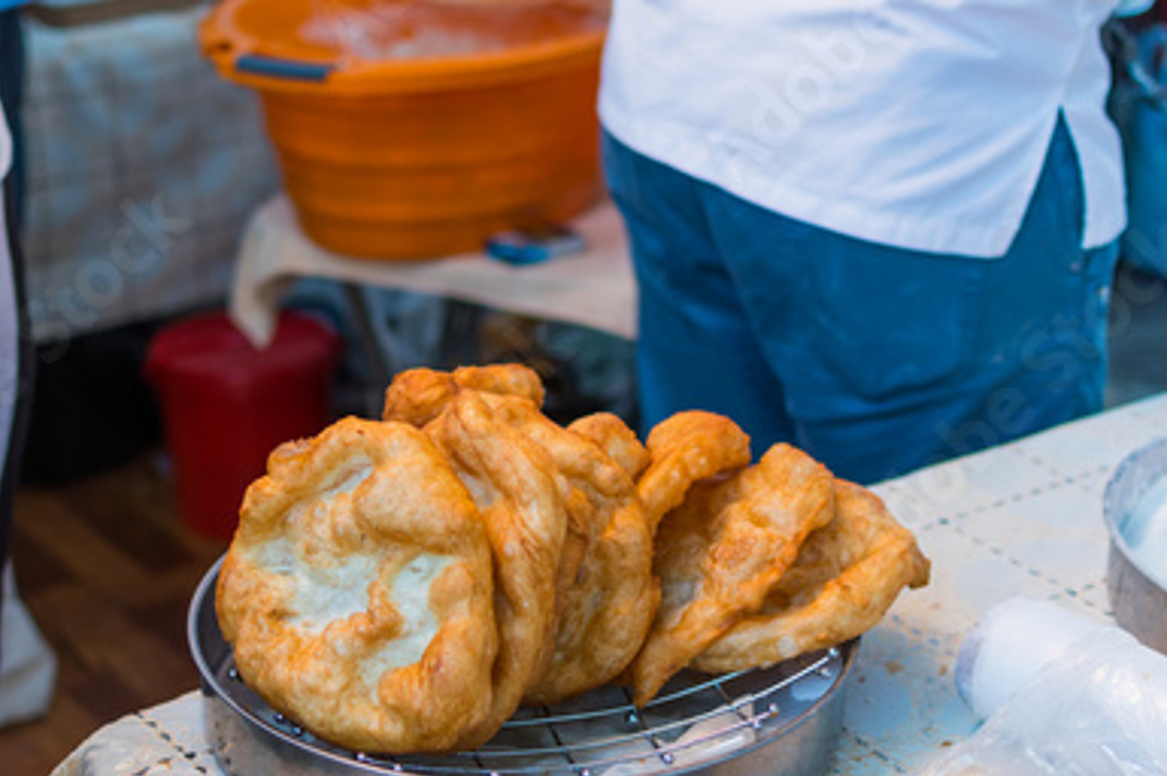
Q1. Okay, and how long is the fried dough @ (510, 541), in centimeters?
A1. 15.0

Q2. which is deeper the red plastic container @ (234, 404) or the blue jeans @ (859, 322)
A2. red plastic container

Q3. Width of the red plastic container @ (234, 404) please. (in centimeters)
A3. 28.5

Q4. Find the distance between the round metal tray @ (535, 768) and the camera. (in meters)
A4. 1.155

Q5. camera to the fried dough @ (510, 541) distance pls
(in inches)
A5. 44.8

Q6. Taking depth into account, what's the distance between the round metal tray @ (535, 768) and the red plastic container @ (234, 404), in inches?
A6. 72.6

